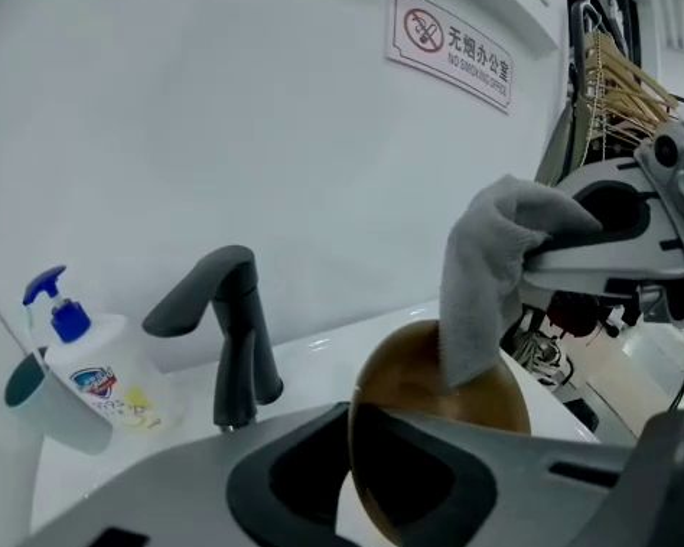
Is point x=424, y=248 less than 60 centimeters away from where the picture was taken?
Yes.
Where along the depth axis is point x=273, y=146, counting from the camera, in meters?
Maybe 0.215 meters.
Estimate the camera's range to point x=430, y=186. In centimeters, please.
It's roughly 30.3 centimeters from the lens.
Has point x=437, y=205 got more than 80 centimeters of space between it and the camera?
No.
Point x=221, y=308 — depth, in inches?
Looks like 6.1 inches.
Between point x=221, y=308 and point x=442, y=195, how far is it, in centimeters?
Straight line: 33.1 centimeters.
